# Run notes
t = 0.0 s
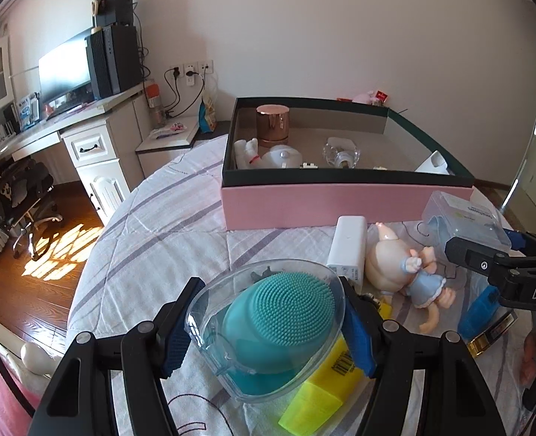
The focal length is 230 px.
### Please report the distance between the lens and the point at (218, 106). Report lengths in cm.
124.7 cm

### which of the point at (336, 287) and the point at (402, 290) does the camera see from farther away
The point at (402, 290)

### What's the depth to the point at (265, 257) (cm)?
18.1 cm

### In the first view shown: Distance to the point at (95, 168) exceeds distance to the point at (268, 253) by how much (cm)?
66.6 cm

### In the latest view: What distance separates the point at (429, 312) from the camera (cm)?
12.2 cm

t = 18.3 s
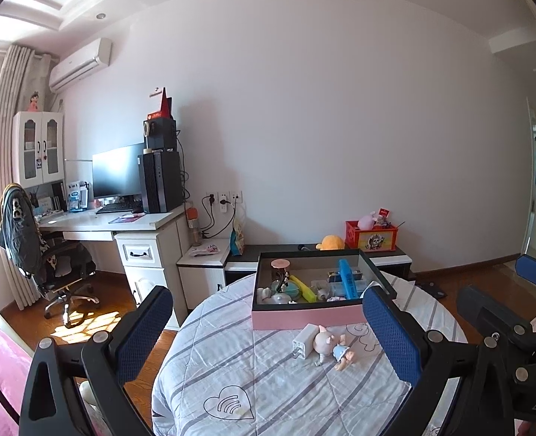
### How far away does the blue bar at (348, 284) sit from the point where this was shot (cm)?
44.8 cm

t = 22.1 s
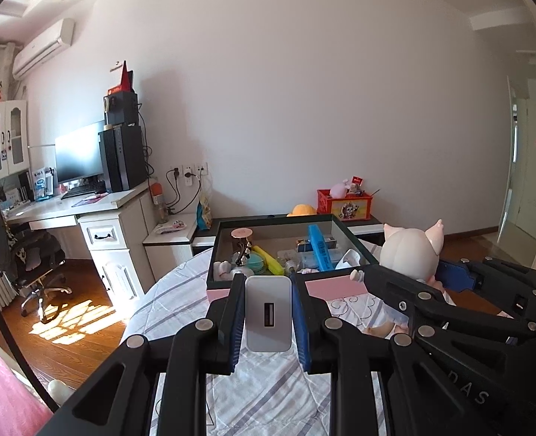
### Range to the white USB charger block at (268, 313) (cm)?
10.4 cm

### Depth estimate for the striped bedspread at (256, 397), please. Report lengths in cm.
20.1 cm

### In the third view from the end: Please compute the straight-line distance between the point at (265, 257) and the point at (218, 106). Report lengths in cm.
131.1 cm

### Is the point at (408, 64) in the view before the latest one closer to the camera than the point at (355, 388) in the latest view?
No

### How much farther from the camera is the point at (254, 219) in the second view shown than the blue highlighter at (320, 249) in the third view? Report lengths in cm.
123.3 cm

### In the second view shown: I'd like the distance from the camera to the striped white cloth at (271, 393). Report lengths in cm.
25.5 cm

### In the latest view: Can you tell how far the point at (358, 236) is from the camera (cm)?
130.0 cm

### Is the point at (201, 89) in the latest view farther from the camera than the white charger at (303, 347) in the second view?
Yes

